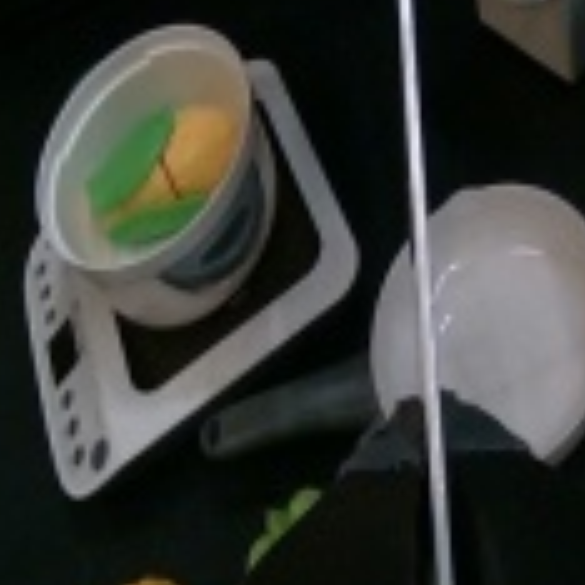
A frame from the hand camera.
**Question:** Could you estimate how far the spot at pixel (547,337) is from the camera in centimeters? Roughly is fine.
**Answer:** 36

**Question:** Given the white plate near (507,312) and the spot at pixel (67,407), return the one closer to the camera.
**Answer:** white plate near (507,312)

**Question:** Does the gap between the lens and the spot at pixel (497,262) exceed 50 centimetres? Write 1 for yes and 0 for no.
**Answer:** 0

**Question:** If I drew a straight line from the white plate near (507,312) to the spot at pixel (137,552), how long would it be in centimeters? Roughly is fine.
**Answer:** 21

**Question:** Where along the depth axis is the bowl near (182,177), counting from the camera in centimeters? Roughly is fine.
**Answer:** 42

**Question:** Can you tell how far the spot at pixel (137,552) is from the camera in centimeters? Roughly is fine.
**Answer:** 41

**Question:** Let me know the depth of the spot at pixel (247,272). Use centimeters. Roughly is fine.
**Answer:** 42

